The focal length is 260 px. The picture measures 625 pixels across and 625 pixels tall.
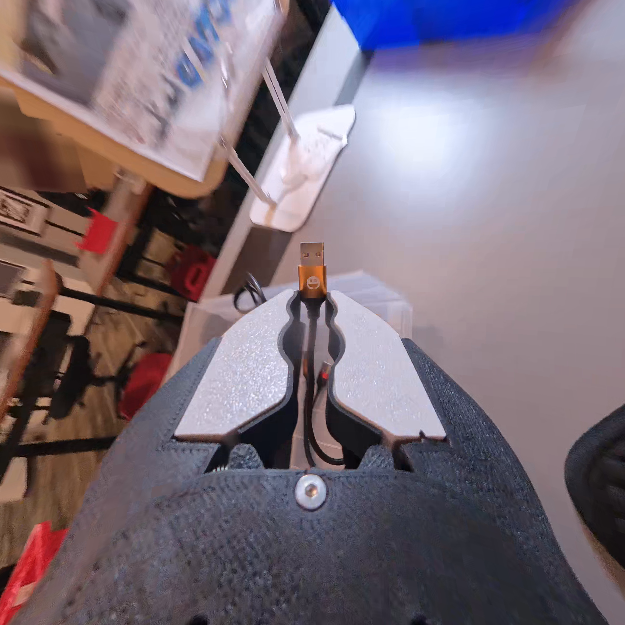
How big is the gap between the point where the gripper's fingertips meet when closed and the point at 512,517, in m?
0.113

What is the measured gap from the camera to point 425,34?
365mm

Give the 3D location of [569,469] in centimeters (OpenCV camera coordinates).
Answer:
(17.6, 10.7, 17.9)

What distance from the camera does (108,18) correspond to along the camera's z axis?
0.853 ft

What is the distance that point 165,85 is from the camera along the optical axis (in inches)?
11.40

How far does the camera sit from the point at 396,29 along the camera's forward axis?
38.3cm

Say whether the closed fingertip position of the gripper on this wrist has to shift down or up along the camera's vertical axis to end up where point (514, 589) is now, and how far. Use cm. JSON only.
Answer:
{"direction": "down", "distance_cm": 5.0}

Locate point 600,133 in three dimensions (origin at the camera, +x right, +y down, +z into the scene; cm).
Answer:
(24.9, -15.5, 22.7)

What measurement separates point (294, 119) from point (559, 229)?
0.513 m

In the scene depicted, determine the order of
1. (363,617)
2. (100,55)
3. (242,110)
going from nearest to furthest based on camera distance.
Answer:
1. (363,617)
2. (100,55)
3. (242,110)

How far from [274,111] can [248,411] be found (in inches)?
99.66

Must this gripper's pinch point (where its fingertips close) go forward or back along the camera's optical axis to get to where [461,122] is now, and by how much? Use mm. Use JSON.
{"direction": "forward", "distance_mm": 165}

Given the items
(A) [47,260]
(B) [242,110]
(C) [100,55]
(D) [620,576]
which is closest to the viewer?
(D) [620,576]

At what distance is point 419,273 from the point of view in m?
0.291

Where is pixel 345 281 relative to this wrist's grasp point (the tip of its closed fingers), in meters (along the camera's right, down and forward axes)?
(0.029, -0.018, 0.085)

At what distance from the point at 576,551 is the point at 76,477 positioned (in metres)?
3.839

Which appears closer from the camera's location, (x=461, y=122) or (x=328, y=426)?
(x=328, y=426)

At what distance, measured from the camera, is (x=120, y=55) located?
0.268 m

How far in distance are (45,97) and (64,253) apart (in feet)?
17.759

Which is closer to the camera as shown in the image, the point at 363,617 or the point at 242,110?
the point at 363,617

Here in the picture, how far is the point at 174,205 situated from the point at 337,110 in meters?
2.025

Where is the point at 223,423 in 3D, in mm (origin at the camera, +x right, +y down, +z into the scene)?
(-22, 28, 66)

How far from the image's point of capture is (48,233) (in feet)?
13.193

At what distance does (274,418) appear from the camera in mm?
69

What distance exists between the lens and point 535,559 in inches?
1.77

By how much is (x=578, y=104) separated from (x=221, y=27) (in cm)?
38.8
